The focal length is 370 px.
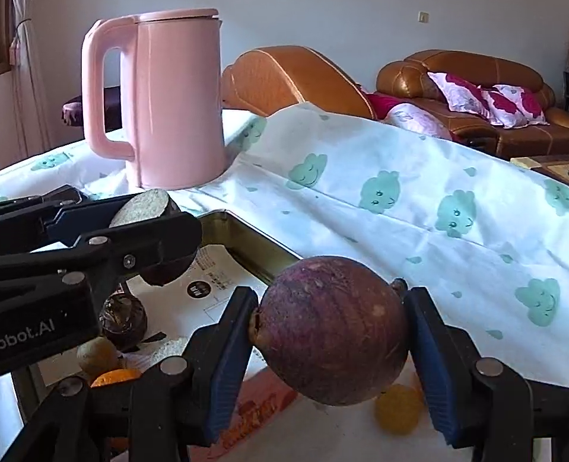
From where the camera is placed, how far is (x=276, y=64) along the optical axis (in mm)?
1331

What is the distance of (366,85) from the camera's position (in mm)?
2578

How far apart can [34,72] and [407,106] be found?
1965 mm

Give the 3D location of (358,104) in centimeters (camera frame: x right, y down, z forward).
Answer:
(25.8, -45.1, 123.0)

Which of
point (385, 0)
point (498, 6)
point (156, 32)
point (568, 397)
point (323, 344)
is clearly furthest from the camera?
point (498, 6)

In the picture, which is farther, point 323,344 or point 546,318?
point 546,318

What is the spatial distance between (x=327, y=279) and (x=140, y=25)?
37.4 centimetres

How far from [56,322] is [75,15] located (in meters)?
2.451

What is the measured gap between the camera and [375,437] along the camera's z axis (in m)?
0.174

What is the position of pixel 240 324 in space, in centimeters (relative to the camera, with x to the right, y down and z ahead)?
(-1.3, 2.6, 10.1)

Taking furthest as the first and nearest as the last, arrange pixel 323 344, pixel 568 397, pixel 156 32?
pixel 156 32, pixel 323 344, pixel 568 397

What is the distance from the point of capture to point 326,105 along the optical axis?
1.211 m

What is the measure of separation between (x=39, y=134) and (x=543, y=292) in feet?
7.289

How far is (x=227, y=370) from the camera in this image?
0.279ft

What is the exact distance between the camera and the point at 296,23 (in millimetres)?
2202

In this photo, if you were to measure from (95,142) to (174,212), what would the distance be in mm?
286

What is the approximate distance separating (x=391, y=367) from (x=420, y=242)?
262mm

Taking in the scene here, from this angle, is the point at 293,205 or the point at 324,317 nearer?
the point at 324,317

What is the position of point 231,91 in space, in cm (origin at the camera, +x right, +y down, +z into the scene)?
(-28.4, -71.0, 176.2)

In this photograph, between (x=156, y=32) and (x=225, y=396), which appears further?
(x=156, y=32)

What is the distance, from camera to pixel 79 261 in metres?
0.102

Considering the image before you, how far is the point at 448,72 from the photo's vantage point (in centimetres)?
238.2

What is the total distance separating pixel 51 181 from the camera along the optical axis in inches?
16.10
